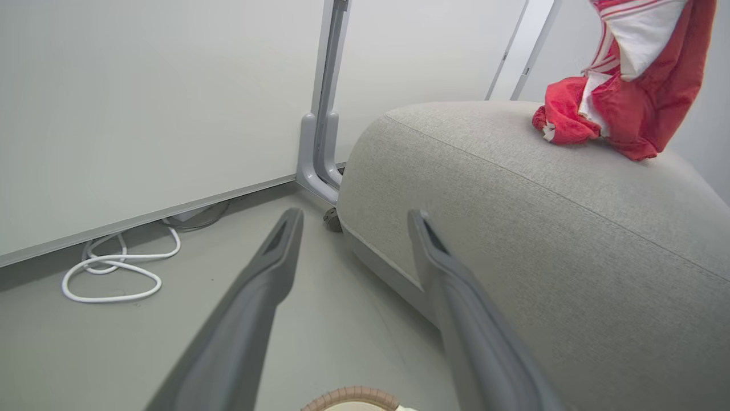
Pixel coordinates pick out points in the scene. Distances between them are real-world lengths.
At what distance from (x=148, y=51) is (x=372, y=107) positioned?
22.06 inches

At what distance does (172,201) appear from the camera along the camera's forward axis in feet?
1.719

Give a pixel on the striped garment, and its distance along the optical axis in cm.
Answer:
(627, 97), 36.8 cm

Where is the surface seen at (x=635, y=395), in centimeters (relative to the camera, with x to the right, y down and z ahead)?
(27.6, 20.3, 26.5)

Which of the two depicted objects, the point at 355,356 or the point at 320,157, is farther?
the point at 320,157

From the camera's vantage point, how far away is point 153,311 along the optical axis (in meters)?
0.431

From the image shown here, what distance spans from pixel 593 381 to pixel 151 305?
61.6 centimetres

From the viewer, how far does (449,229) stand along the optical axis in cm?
37.1

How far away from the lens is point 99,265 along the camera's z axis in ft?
1.546

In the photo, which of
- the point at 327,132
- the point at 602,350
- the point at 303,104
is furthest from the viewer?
the point at 327,132

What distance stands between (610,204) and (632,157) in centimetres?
16.6

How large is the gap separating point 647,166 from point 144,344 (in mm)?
767

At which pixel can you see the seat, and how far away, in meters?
[570,229], 0.289 meters

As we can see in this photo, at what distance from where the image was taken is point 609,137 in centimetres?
40.6

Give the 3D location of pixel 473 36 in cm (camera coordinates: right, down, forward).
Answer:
(40.6, -61.0, 103.5)

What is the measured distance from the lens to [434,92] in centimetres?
105.3

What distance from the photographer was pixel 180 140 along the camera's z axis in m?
0.480

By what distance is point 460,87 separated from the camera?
3.872 feet

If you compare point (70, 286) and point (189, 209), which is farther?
point (189, 209)
